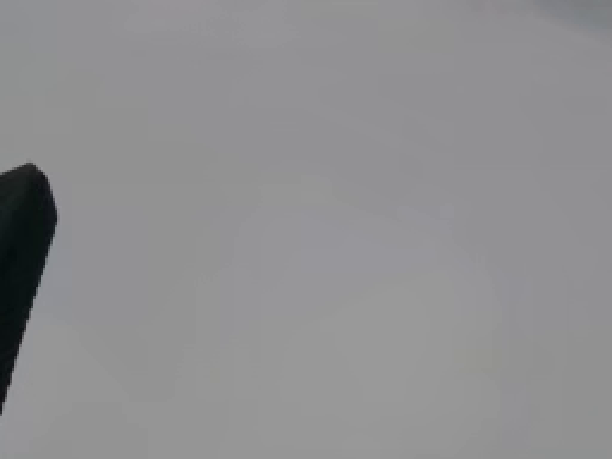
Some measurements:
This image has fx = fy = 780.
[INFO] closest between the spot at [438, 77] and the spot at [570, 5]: the spot at [438, 77]
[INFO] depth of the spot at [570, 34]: 45 cm
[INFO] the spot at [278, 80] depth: 39 cm
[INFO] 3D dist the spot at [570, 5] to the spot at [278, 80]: 20 cm
